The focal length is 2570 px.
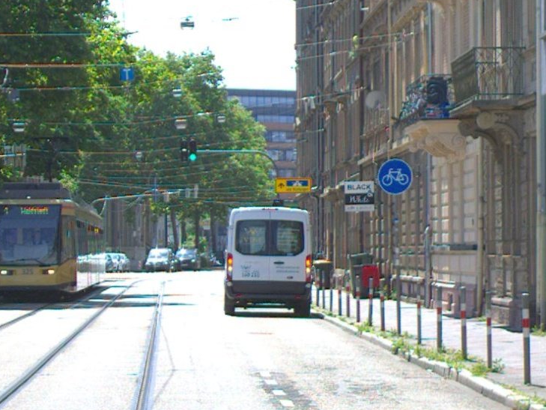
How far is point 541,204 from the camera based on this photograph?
4787cm

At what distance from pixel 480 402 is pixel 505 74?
2605 centimetres

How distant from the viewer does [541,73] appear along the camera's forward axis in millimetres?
47857

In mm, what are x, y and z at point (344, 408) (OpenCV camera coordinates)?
(699, 1971, 24942)

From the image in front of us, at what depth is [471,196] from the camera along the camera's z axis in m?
58.7

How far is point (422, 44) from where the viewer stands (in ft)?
232

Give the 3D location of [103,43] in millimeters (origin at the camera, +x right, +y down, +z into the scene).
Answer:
(-5194, -4909, 78676)

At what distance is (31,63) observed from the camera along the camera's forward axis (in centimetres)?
7873

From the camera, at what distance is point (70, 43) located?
77.6 meters

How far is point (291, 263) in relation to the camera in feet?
195

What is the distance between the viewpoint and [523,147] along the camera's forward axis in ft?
162

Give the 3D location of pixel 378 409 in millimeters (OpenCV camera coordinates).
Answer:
(1030, 1984, 25046)

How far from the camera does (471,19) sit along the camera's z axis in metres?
58.8
